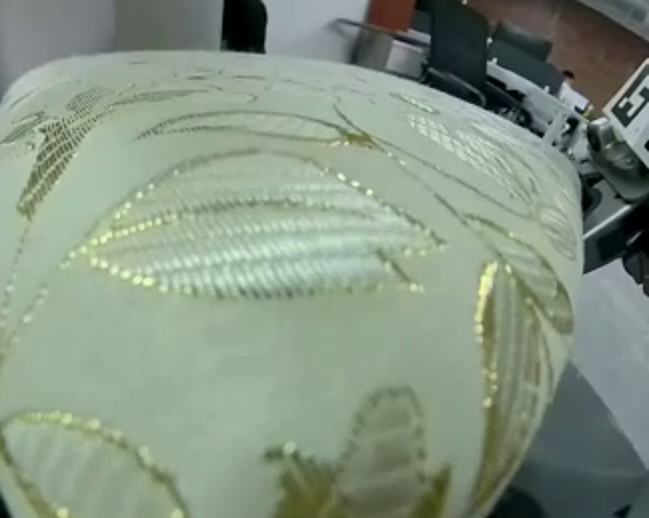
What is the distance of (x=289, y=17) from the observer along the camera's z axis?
1.29 metres

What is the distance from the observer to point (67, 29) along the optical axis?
0.64 meters

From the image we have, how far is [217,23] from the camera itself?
645 mm

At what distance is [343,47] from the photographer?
5.519 feet
